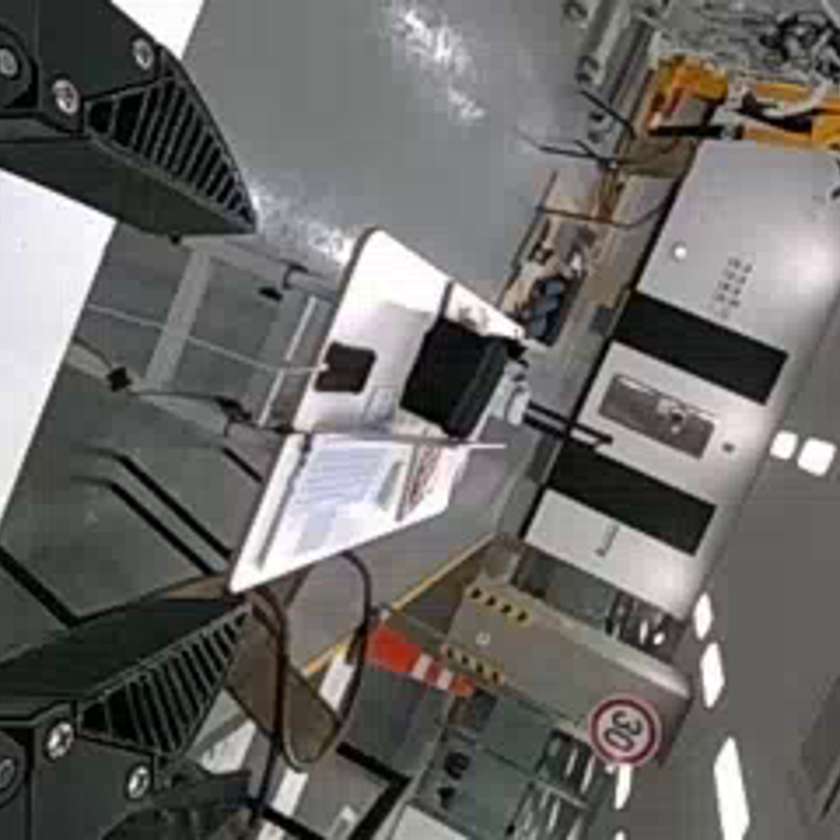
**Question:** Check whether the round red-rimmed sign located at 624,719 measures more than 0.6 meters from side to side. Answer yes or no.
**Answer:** No

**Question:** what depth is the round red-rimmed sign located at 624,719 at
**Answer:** 4.92 meters

